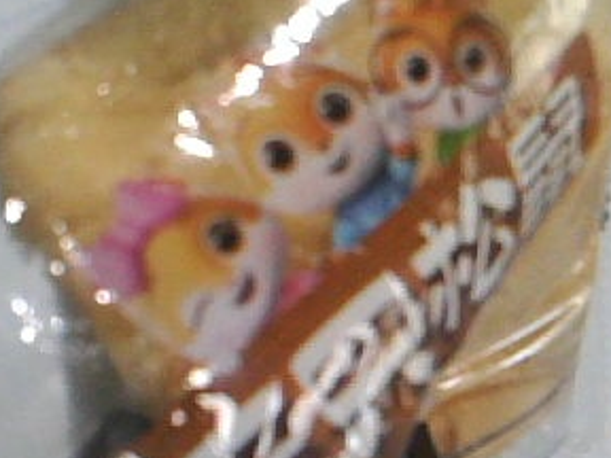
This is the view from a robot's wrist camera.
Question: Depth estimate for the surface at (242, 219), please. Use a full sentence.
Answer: The distance from the camera to the surface at (242, 219) is 4.1in.

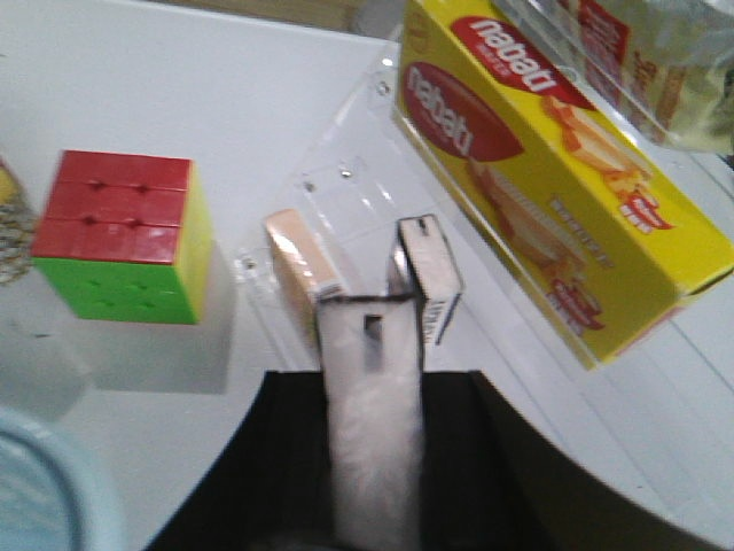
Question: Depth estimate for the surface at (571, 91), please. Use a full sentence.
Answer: The distance from the camera to the surface at (571, 91) is 10.8in.

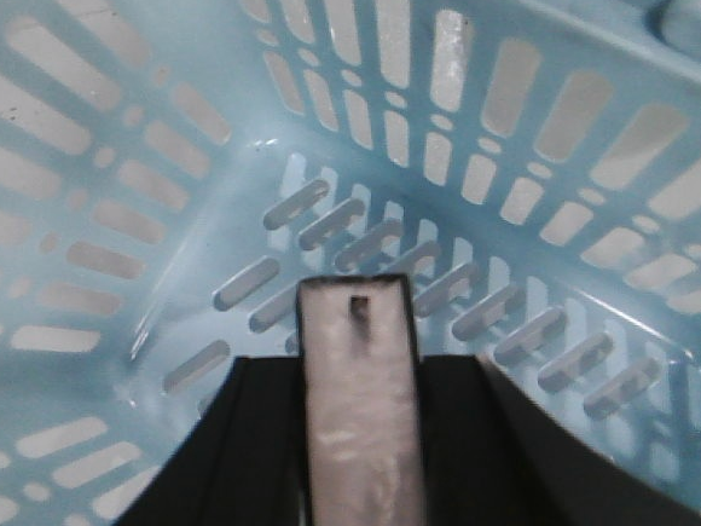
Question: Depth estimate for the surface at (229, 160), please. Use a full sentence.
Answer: The distance from the camera to the surface at (229, 160) is 11.7in.

